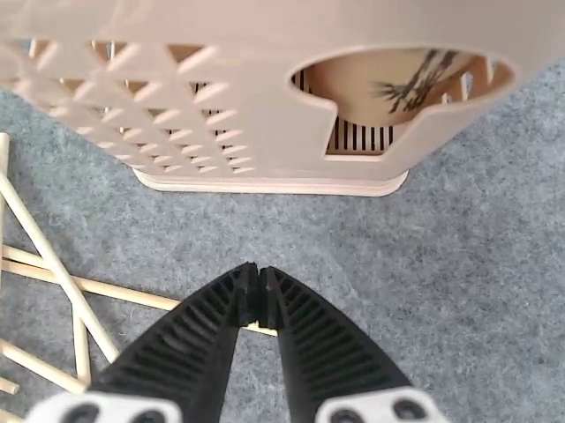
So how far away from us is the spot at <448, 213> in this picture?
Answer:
Depth: 20.4 centimeters.
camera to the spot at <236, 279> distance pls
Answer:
That's 12.3 centimeters.
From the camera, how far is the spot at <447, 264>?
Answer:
About 20.0 centimeters.
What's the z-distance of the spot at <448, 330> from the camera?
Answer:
Close to 19.5 centimeters.
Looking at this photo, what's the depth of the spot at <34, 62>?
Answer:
Its depth is about 8.8 centimeters.
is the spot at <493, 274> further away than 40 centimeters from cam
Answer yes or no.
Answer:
no
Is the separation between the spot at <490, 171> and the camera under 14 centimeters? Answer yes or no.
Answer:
no
